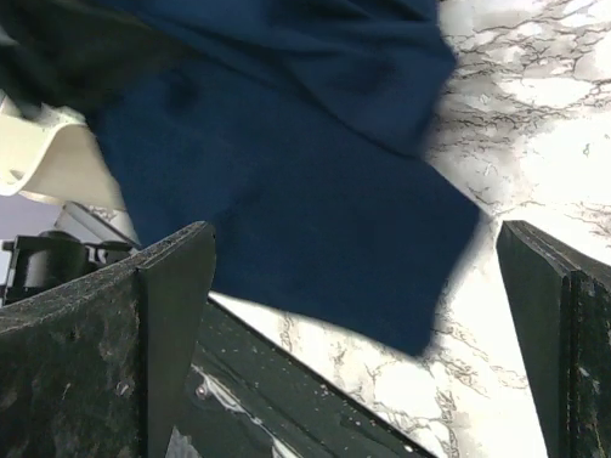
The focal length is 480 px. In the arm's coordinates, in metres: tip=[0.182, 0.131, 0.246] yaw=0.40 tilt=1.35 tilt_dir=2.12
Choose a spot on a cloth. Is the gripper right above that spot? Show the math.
Cloth: pixel (281, 136)
Where the gripper would land: (552, 309)
Offset right in the picture ≈ -0.120 m
Offset up in the picture ≈ 0.104 m
Picture right, in the arm's axes = (cos(yaw), sin(yaw)) = (cos(0.40), sin(0.40)) = (0.921, 0.389)
Picture up, in the arm's axes = (-sin(yaw), cos(yaw)) = (-0.389, 0.921)
Move = offset right × picture right + offset up × picture up = -0.120 × (0.921, 0.389) + 0.104 × (-0.389, 0.921) = (-0.151, 0.049) m
Goal = tip + move = (0.182, 0.131) + (-0.151, 0.049) = (0.031, 0.180) m
Distance to move = √((-0.151)² + 0.049²) = 0.159 m
Lined up (within 0.02 m)? 0.159 ≥ 0.02, so no
